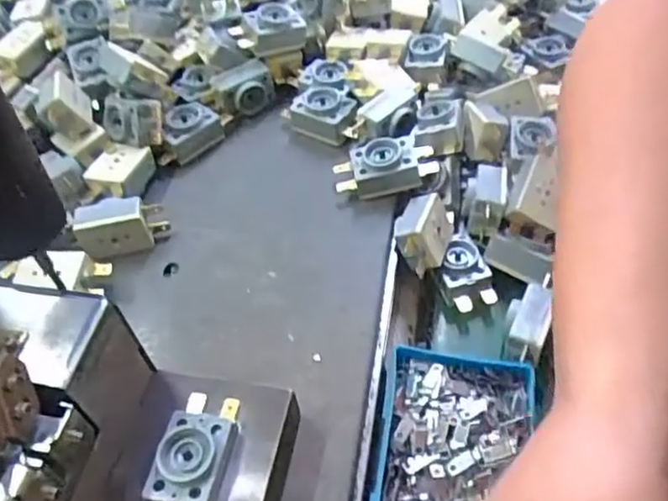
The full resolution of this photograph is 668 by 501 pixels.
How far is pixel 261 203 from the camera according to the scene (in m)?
0.389

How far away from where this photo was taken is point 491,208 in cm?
36.9

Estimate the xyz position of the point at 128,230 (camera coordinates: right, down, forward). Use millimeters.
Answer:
(-114, -11, 363)

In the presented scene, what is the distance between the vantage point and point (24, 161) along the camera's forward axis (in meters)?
0.213

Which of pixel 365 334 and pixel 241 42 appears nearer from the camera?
pixel 365 334

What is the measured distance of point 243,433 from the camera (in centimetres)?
27.5

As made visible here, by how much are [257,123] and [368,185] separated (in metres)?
0.102

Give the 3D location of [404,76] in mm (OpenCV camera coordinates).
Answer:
(46, -112, 421)

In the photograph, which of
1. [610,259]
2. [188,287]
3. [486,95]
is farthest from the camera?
[486,95]

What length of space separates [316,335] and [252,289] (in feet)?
0.153

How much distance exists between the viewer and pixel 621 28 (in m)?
0.290

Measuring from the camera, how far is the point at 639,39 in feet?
0.913

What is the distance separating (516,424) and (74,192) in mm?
268

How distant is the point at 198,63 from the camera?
0.445m

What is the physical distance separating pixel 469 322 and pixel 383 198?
0.282 feet

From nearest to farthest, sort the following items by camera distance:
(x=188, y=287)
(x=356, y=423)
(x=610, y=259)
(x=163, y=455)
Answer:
1. (x=610, y=259)
2. (x=163, y=455)
3. (x=356, y=423)
4. (x=188, y=287)

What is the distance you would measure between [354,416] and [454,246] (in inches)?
4.78

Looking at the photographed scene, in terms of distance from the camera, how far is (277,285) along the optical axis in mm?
353

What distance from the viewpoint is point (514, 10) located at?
1.617 feet

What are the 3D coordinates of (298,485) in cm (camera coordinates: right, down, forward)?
(-1.5, 10.2, 28.5)

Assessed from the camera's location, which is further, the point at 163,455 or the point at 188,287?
the point at 188,287

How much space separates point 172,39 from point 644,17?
305 mm

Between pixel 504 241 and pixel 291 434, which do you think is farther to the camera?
pixel 504 241
